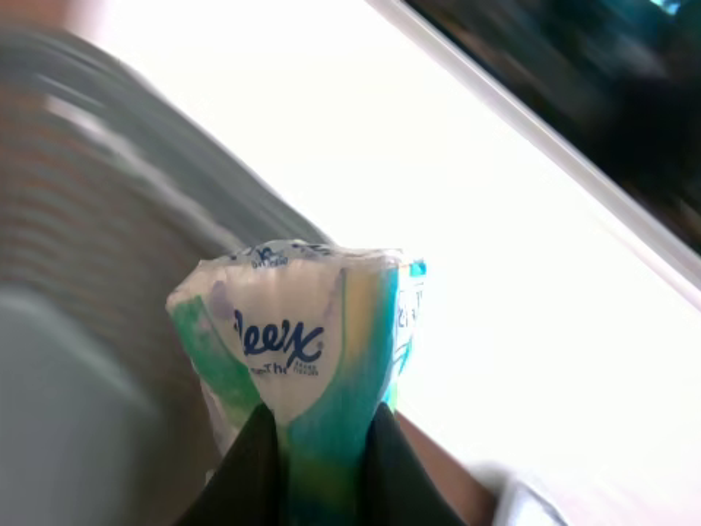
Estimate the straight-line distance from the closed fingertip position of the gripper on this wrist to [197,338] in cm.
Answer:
2.9

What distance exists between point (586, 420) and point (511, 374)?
0.098 m

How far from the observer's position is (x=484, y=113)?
0.453 meters

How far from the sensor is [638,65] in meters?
1.782

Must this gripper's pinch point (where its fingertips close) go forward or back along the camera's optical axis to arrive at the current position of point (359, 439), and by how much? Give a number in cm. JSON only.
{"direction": "back", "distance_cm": 1.9}

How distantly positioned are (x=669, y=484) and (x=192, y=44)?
0.739m

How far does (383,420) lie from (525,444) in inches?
24.12

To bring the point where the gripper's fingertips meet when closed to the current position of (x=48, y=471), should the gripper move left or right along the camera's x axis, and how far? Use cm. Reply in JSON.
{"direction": "left", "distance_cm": 23.5}

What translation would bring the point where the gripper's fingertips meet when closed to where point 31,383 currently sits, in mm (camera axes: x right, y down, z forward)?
(-269, 71, 294)

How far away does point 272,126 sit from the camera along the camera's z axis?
52.4 cm

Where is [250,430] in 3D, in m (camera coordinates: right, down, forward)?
(-0.017, 0.029, 0.080)

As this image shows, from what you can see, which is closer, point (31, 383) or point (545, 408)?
point (31, 383)

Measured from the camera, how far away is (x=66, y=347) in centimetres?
42.3

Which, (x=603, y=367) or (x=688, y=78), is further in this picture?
(x=688, y=78)

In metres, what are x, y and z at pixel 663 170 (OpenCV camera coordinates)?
(1.175, -0.350, 1.880)

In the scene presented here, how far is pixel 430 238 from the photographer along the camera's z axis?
0.525 meters

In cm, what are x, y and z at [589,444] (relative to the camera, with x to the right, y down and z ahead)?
(28.1, 21.6, 58.4)

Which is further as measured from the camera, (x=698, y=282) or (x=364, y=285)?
(x=698, y=282)

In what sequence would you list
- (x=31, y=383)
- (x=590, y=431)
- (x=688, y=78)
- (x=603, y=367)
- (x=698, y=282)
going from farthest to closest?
(x=688, y=78) > (x=590, y=431) > (x=603, y=367) > (x=698, y=282) > (x=31, y=383)

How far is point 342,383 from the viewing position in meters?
0.081

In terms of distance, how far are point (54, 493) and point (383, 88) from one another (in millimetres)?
458

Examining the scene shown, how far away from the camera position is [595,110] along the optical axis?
1865 millimetres

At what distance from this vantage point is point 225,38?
1.627 feet

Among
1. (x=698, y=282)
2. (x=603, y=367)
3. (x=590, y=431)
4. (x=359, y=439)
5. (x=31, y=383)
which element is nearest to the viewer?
(x=359, y=439)

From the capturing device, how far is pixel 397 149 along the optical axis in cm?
49.1

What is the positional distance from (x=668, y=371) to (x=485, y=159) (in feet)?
0.953

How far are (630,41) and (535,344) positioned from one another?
5.580 feet
